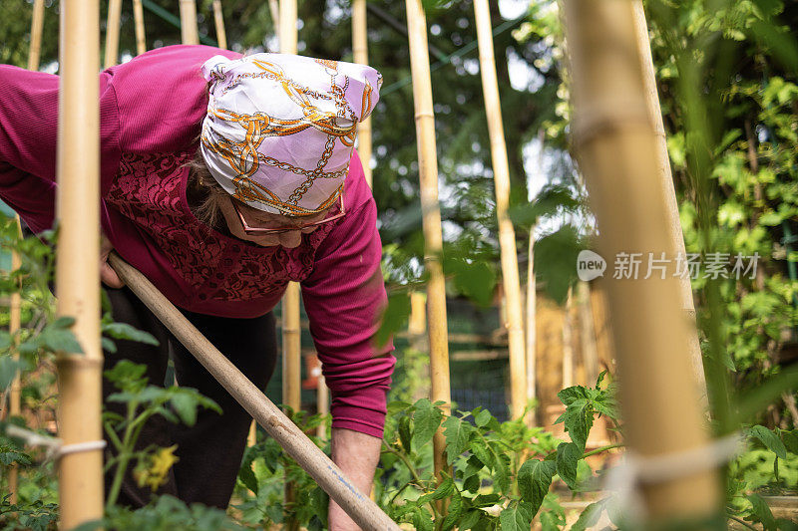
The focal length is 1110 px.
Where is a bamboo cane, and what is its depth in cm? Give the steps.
Location: (16, 381)
Endpoints: (12, 502), (16, 215)
Size in pixels = sqrt((16 - 12)^2 + (502 - 215)^2) = 287 px
Physical size ≈ 57.0 cm
Depth = focal length * physical size / size in pixels = 1110 * 57.0 / 287 = 220.5 cm
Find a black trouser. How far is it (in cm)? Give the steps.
Location: (210, 427)
Endpoints: (191, 312), (195, 501)
Size in pixels = sqrt((195 - 191)^2 + (501 - 312)^2) = 189 px
Physical size ≈ 28.6 cm
Depth = focal length * physical size / size in pixels = 1110 * 28.6 / 189 = 168.0 cm
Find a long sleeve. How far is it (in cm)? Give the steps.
Location: (352, 320)
Endpoints: (352, 160), (356, 429)
Size in pixels = sqrt((356 - 352)^2 + (429 - 160)^2) = 269 px
Physical size ≈ 36.9 cm
Depth = focal length * physical size / size in pixels = 1110 * 36.9 / 269 = 152.3 cm
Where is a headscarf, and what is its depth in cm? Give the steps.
Location: (283, 129)
Endpoints: (209, 170), (379, 75)
Size in pixels = sqrt((379 - 209)^2 + (170 - 75)^2) = 195 px
Physical size ≈ 22.7 cm
Depth = focal length * physical size / size in pixels = 1110 * 22.7 / 195 = 129.2 cm
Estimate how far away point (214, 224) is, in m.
1.438
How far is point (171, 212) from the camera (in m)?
1.429
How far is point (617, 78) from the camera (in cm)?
77.8
